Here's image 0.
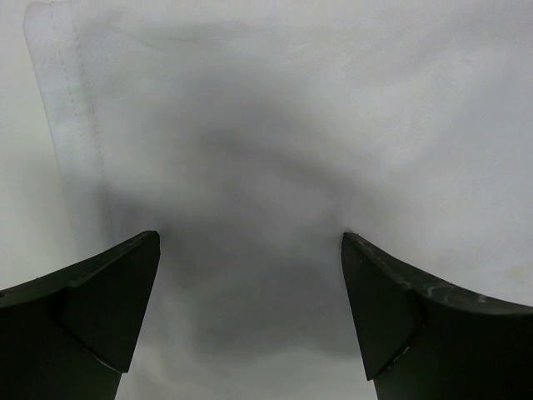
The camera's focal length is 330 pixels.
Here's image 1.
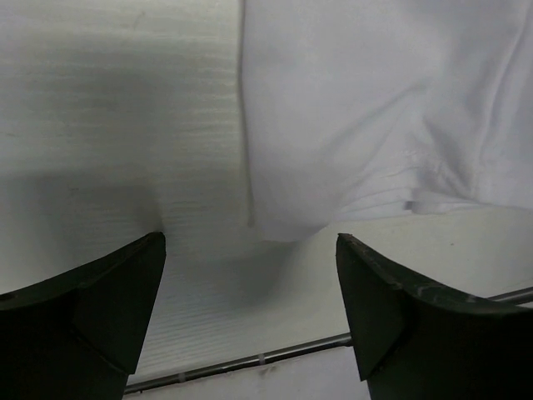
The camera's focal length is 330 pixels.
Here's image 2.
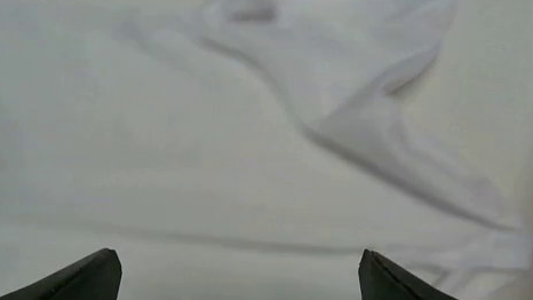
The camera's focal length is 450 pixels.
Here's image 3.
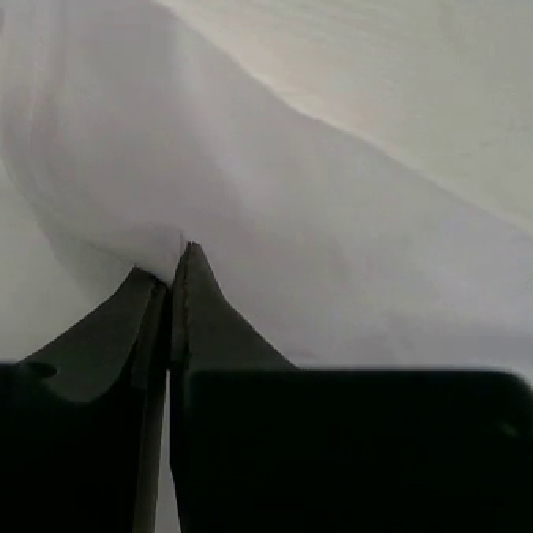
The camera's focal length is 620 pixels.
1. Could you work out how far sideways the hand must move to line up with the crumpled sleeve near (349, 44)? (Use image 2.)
right 0.07 m
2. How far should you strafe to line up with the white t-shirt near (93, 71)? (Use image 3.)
left 0.03 m
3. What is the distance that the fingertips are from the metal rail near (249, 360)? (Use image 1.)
0.11 m
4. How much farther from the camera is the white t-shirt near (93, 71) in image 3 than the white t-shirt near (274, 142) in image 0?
0.06 m
